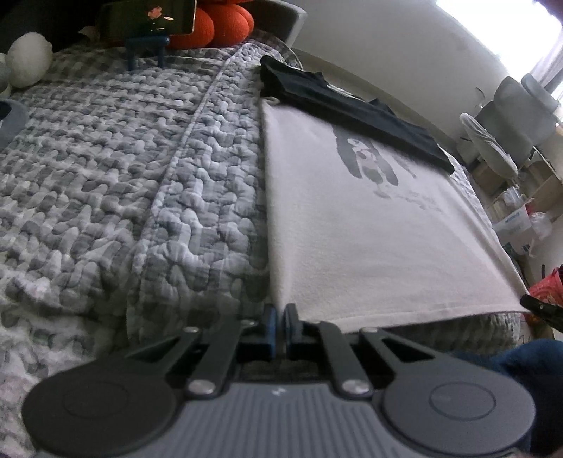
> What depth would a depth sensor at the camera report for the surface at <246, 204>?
213 mm
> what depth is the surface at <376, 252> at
231 mm
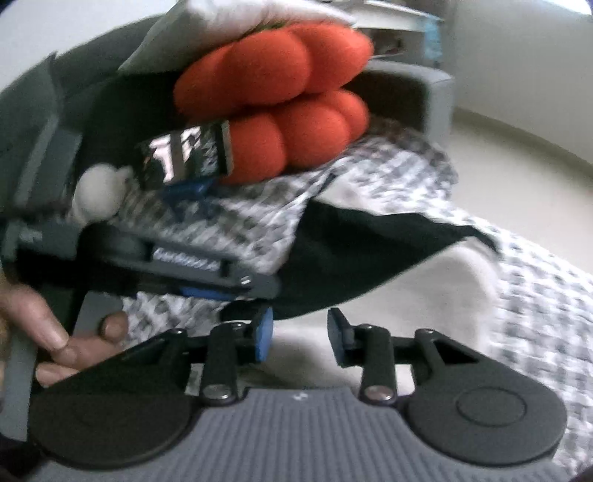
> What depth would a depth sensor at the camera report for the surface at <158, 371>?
61 mm
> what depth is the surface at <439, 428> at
41 mm
